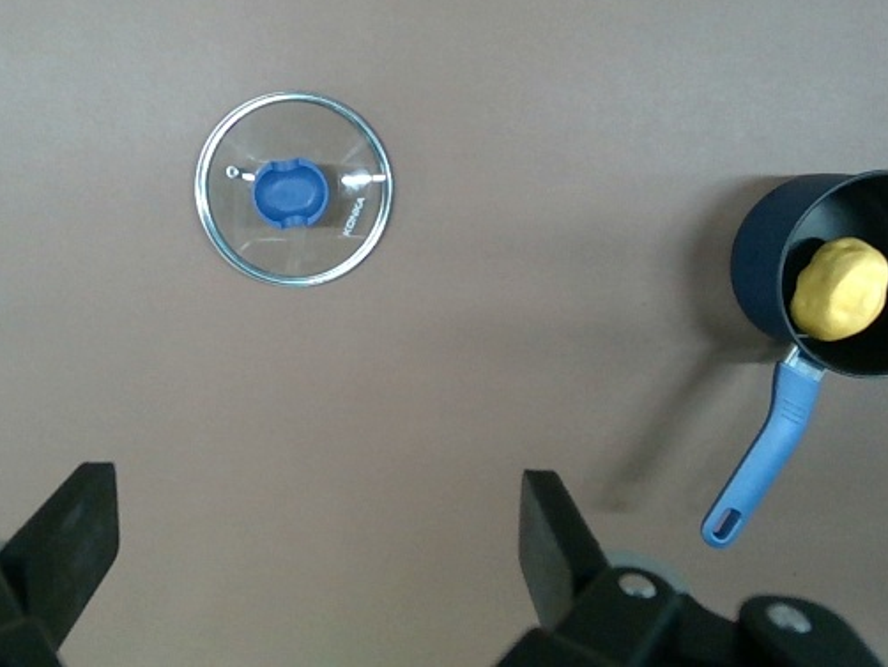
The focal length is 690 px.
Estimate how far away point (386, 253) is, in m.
0.624
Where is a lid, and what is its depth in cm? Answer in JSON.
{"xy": [292, 170], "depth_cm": 56.0}
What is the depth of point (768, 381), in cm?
64.4
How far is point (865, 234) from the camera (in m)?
0.610
